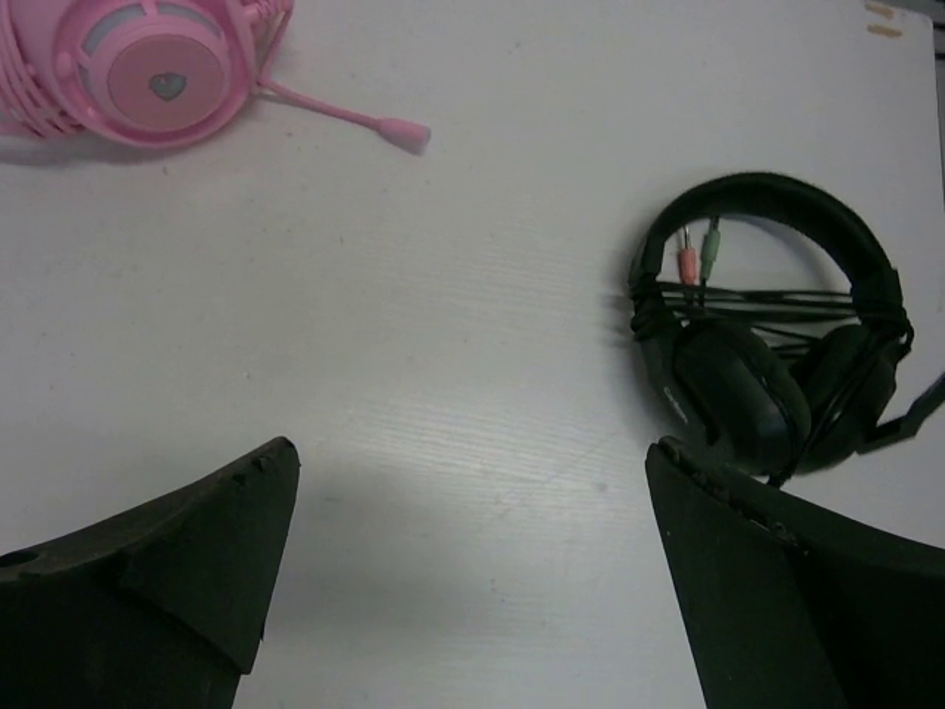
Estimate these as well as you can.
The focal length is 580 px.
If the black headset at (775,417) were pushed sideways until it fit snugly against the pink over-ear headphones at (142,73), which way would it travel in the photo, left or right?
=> left
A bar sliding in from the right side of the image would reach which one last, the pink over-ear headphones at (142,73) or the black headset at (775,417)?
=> the pink over-ear headphones
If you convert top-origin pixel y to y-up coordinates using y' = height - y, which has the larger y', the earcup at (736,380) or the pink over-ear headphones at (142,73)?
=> the pink over-ear headphones
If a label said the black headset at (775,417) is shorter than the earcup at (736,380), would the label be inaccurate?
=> yes
